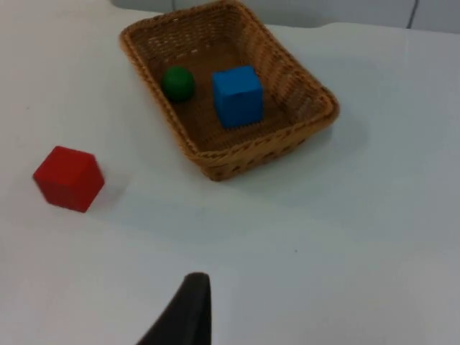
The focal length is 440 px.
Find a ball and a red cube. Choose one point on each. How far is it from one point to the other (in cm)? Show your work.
Ball: pixel (177, 82), depth ~ 55.9 cm
Red cube: pixel (69, 179), depth ~ 45.9 cm
Gap in the image plane ~ 16.1 cm
Depth gap = 55.9 - 45.9 = 10.0 cm
Total distance = sqrt(gap in the image plane**2 + depth gap**2) = sqrt(16.1**2 + 10.0**2) = 19.0 cm
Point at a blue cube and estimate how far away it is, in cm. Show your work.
Location: (237, 86)
Opposite edges: (232, 68), (243, 124)
Apparent size = sqrt((243 - 232)**2 + (124 - 68)**2) = 57 px
Real size ~ 6.9 cm
Distance from the camera = focal length * real size / apparent size = 440 * 6.9 / 57 = 53.3 cm
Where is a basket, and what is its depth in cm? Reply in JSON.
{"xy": [211, 37], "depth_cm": 65.6}
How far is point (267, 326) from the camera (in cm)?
40.1
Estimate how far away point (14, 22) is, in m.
0.754
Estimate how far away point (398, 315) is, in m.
0.403
